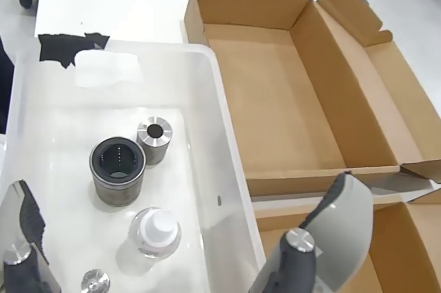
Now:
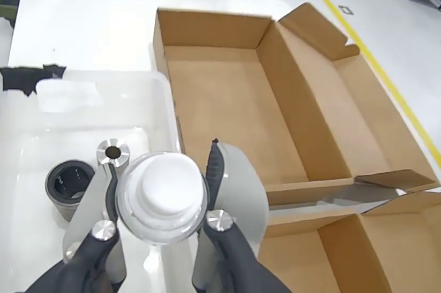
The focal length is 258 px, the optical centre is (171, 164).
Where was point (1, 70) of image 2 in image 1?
[40, 37]
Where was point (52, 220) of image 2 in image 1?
[89, 201]
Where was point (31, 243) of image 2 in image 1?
[68, 224]
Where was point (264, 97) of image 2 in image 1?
[299, 80]
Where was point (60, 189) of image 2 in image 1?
[103, 167]
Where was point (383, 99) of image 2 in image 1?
[416, 88]
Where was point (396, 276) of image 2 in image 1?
[440, 265]
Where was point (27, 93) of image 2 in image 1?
[64, 65]
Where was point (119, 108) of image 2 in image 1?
[157, 85]
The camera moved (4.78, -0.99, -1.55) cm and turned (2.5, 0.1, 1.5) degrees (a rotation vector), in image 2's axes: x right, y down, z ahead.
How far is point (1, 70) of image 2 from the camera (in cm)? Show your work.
In image 1: (40, 37)
Lens distortion: small
Corrected for the turn = (40, 37) rotated by (-2.5, -0.1, -1.5) degrees = (39, 54)
Parallax in x = 39 - 1 = 38 px
Pixels from centre = 39 - 171 = -132 px
Depth = (focal length · move right - pixels from centre · move ahead) / parallax = (258 · 4.78 - (-132) · (-1.55)) / 38 = (1233.24 - 204.6) / 38 = 1028.64 / 38 = 27.1 cm
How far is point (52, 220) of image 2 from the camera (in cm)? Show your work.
In image 1: (89, 201)
Lens distortion: small
Corrected for the turn = (89, 201) rotated by (-2.5, -0.1, -1.5) degrees = (89, 215)
Parallax in x = 89 - 52 = 37 px
Pixels from centre = 89 - 171 = -82 px
Depth = (focal length · move right - pixels from centre · move ahead) / parallax = (258 · 4.78 - (-82) · (-1.55)) / 37 = (1233.24 - 127.1) / 37 = 1106.14 / 37 = 29.9 cm
